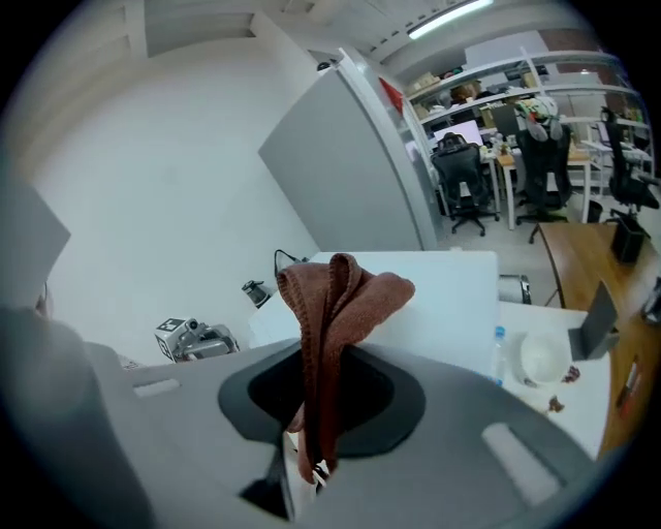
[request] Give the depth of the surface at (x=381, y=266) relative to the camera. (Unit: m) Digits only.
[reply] 0.290
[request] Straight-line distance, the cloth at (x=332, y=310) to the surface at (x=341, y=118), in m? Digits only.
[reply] 0.546
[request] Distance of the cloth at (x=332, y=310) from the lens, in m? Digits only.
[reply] 0.095
